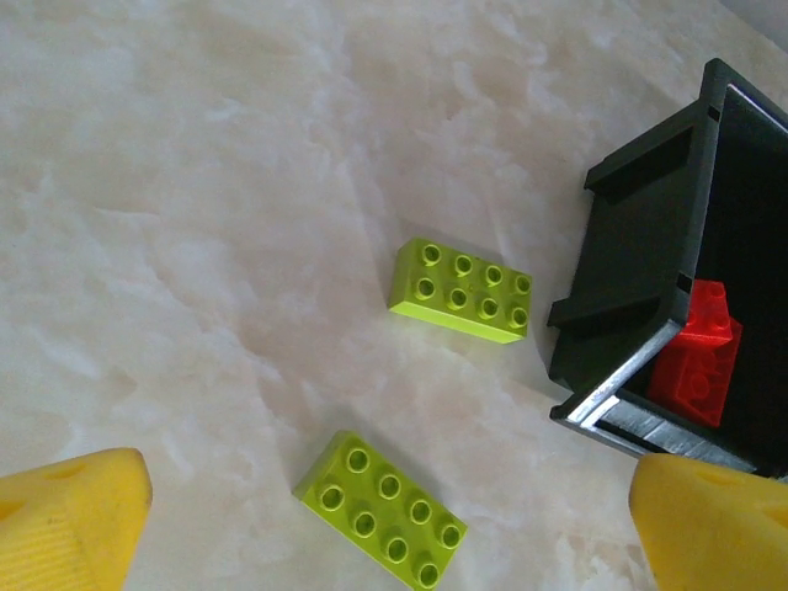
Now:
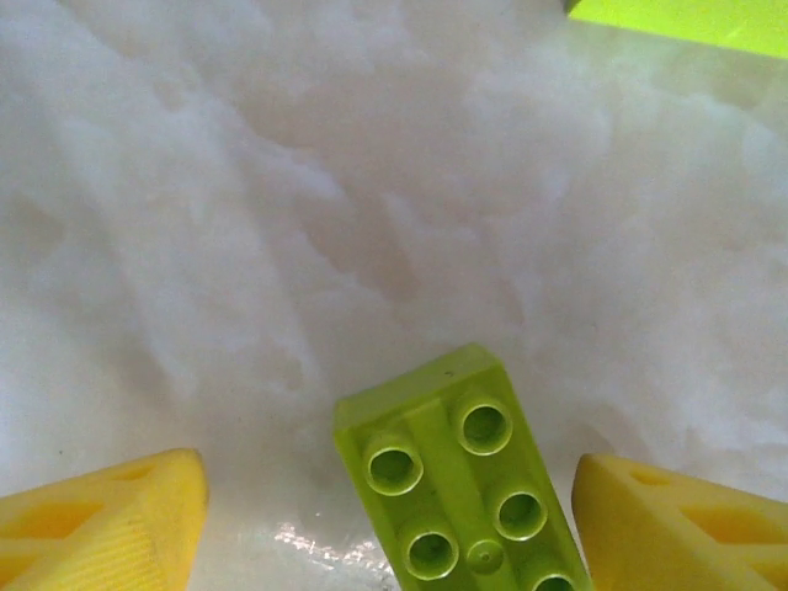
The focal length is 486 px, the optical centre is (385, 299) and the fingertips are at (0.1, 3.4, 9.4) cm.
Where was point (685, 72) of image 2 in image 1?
[437, 337]
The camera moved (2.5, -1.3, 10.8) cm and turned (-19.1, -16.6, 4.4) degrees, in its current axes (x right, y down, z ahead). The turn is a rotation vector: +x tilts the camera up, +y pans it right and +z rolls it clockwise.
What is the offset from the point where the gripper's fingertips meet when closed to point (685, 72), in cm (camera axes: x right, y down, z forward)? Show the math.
Same point in image 1: (437, 337)
Lens distortion: small
Without the rotation = (437, 337) rotated by (19.1, 16.6, -4.4) degrees = (590, 157)
Parallax in x = 590 - 685 = -95 px
Pixels from centre = 590 - 385 = 205 px
Depth = (focal length * move right - pixels from centre * move ahead) / parallax = (486 * 2.5 - 205 * 10.8) / (-95) = (1215 - 2214) / (-95) = -999 / (-95) = 10.5 cm
Right of the camera = (x - centre x) * depth / focal length = (685 - 385) * 10.5 / 486 = 6.5 cm
Down from the camera = (y - centre y) * depth / focal length = (72 - 299) * 10.5 / 486 = -4.9 cm
Offset = (right, down, depth) - fingertips = (6.5, -4.9, 10.5) - (0.1, 3.4, 9.4) = (6.4, -8.3, 1.1) cm
Is that point where the fingertips would close? no
